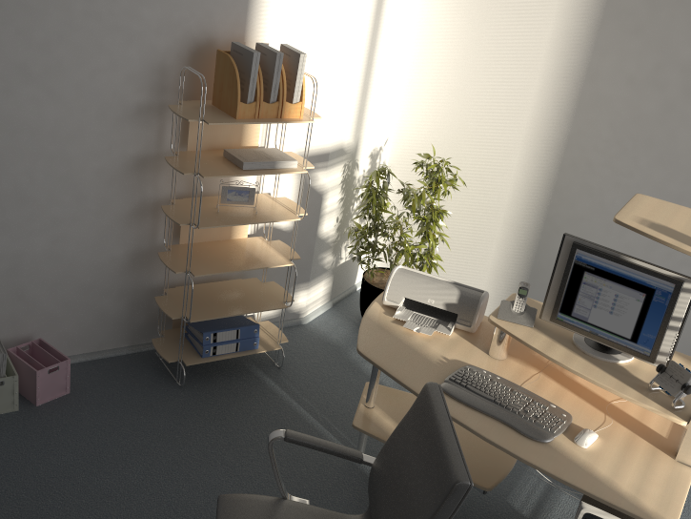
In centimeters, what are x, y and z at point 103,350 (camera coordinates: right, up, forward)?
(-127, -48, 437)

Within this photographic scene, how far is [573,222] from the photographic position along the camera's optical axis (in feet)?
16.2

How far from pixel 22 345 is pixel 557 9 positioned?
10.8ft

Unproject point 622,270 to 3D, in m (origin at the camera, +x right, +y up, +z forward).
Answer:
(1.04, -0.04, 3.21)

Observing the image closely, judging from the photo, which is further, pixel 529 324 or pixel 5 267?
pixel 5 267

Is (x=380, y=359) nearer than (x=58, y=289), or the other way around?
(x=380, y=359)

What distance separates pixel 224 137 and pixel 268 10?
0.64 meters

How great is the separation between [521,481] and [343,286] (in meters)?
1.88

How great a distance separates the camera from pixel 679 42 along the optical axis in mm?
4393

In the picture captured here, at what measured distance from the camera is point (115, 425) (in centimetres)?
387

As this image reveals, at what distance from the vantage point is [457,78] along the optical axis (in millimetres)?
5019

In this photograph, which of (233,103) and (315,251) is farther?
(315,251)

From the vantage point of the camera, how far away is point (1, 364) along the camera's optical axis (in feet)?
12.2

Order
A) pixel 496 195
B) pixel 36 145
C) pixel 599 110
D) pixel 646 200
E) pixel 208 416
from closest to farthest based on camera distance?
pixel 646 200
pixel 36 145
pixel 208 416
pixel 599 110
pixel 496 195

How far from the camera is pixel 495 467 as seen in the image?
3594 mm

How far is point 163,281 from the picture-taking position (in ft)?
14.5

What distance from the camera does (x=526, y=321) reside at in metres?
3.48

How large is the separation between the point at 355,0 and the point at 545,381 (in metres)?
2.17

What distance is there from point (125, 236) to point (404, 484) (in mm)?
2248

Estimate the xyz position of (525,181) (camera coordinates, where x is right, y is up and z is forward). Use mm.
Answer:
(1051, 453, 4996)

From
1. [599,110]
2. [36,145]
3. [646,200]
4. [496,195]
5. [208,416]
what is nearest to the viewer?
[646,200]

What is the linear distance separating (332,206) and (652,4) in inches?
78.2

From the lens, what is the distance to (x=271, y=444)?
8.92 ft
